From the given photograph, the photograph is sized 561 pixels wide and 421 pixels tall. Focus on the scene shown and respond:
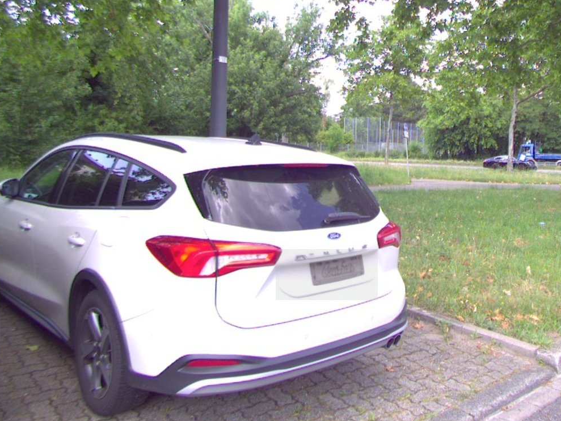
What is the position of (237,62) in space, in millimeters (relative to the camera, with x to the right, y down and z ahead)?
(-1969, -6634, 26305)

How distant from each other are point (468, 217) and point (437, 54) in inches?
1126

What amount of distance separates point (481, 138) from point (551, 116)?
823 centimetres

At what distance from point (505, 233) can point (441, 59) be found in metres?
29.9

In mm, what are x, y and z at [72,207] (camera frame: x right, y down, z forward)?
(-1309, -31, 3836)

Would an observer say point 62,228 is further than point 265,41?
No

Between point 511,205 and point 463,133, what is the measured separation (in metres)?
52.6

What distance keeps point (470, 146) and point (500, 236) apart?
57.6 m

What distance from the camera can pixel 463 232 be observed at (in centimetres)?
805

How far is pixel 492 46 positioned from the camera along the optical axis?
18.6 m

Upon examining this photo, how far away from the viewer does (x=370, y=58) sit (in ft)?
144

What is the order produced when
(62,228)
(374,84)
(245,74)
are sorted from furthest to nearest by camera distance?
(374,84)
(245,74)
(62,228)

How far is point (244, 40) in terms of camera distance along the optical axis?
27265 millimetres

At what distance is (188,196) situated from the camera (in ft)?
9.78

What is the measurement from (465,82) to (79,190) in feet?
107

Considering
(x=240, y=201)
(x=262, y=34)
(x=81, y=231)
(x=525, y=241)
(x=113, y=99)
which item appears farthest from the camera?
(x=262, y=34)

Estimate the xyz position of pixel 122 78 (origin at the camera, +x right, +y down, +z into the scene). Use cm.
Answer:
(-636, -520, 2351)

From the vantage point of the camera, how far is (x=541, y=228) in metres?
8.56

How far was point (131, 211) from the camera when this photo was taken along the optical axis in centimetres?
330

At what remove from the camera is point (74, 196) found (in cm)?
393

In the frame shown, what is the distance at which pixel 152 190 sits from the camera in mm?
3238

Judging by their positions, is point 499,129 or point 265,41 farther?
point 499,129

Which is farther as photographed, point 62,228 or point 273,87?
point 273,87
